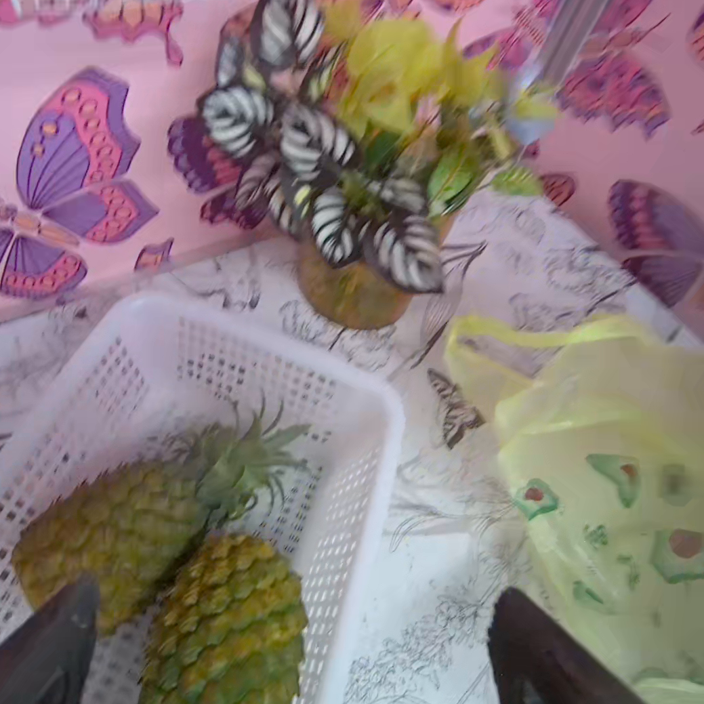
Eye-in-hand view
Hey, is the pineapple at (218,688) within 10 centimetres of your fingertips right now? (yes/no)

No.

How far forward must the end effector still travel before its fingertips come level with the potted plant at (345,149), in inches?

10.3 inches.

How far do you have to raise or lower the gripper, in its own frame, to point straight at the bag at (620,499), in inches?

7.3 inches down.

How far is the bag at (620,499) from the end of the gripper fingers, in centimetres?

40.0 centimetres.

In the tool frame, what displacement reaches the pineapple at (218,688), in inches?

1.7 inches to the left, 7.4 inches down and 3.5 inches forward.

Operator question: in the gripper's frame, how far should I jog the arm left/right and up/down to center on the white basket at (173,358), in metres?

0.120 metres to the left and 0.119 metres down.

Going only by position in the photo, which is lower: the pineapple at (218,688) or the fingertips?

The pineapple at (218,688).

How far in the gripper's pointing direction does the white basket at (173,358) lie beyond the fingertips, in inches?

13.4 inches.

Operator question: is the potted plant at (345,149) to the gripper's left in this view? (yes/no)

No.

